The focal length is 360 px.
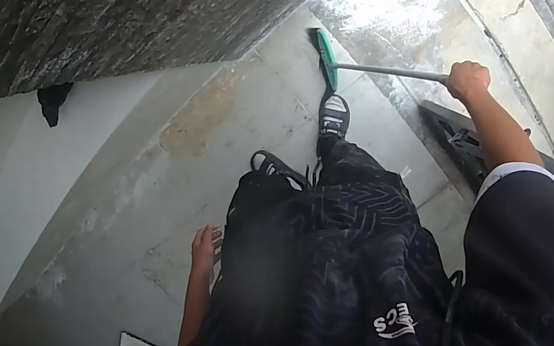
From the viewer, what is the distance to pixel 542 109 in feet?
4.387

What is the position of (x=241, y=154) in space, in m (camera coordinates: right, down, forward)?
(-0.138, -0.071, 1.389)

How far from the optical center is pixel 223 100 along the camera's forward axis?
1333mm

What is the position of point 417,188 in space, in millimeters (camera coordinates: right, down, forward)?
(573, 70, 1395)

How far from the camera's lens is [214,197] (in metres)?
1.456

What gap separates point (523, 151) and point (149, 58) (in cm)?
62.4

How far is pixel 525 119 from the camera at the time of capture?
4.402ft

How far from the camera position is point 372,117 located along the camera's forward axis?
52.71 inches

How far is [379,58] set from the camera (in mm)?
1290

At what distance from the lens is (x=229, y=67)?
4.324ft

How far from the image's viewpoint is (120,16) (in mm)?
396

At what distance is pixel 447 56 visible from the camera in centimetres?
129.2

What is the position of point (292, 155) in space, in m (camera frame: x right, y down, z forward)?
(0.060, -0.069, 1.419)

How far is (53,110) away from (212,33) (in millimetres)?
450
